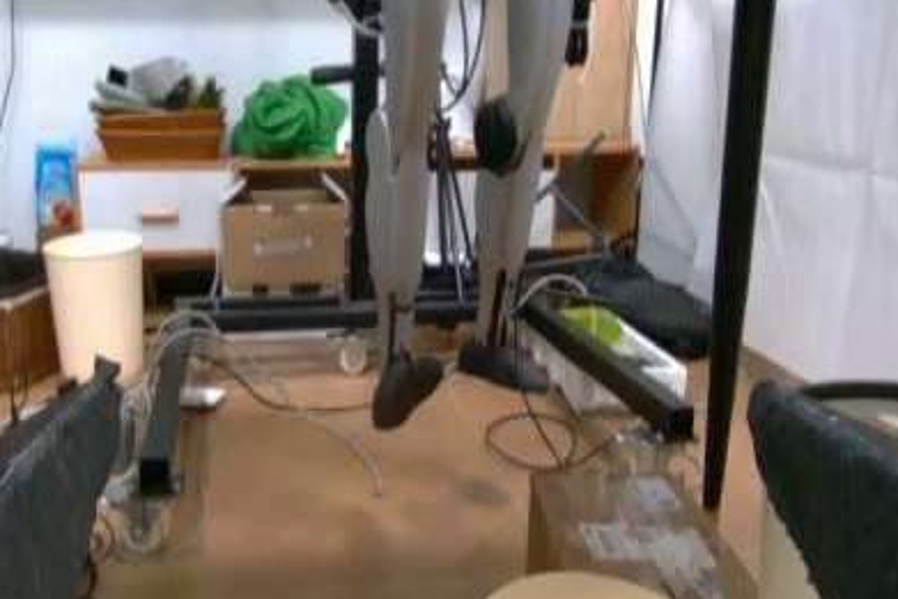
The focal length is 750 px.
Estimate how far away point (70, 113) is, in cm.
245.0
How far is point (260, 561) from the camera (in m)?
1.270
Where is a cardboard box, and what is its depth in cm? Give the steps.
Pixel: (283, 235)
Opposite edges: (223, 240), (343, 240)
Apparent size = 343 - 223 = 120 px
Actual size ≈ 33.9 cm
Depth = focal length · actual size / apparent size = 750 · 33.9 / 120 = 211.9 cm
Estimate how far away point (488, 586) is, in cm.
119.9
